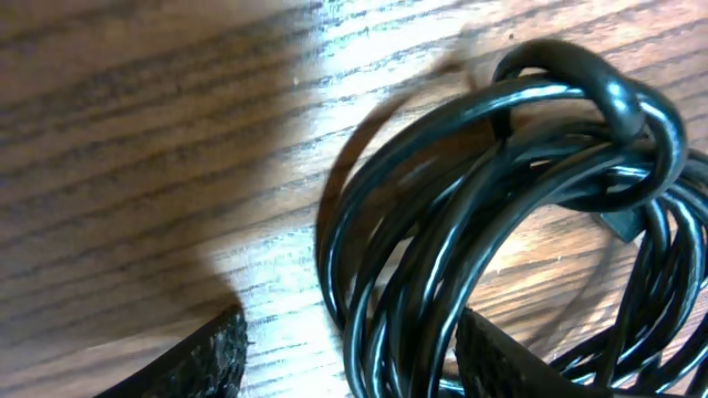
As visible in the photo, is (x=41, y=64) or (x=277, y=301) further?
(x=277, y=301)

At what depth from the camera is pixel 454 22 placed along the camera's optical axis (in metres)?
0.08

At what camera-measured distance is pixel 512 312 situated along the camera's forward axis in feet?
0.41

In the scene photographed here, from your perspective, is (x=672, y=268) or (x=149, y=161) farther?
(x=672, y=268)

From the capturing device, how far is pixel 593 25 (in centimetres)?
9.1

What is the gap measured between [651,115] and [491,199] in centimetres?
3.3

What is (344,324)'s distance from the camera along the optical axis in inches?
4.01

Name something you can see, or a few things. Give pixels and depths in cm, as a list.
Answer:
- knot (620, 111): 6.5 cm

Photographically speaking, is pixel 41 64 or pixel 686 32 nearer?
pixel 41 64

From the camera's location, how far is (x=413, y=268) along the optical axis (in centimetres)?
8.3

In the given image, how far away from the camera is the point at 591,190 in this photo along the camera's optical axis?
8.3cm

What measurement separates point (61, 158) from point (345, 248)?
0.212 feet

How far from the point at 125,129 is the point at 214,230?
2.8cm

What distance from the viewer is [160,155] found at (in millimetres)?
75

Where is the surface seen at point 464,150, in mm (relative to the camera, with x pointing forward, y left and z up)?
(94, -28, 13)

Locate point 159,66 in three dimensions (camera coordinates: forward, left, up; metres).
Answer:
(0.068, 0.038, 0.025)

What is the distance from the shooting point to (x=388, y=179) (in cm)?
9.1

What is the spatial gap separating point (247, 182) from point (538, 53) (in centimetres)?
6.7
